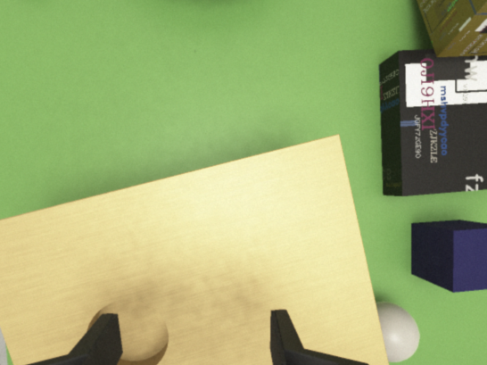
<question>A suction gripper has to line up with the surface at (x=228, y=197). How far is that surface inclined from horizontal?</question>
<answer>Approximately 0 deg.</answer>
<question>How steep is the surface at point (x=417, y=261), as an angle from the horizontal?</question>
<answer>Approximately 90 deg.</answer>
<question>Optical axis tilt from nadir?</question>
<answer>Approximately 6 deg.</answer>
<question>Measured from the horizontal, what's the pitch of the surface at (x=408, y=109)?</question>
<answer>Approximately 0 deg.</answer>
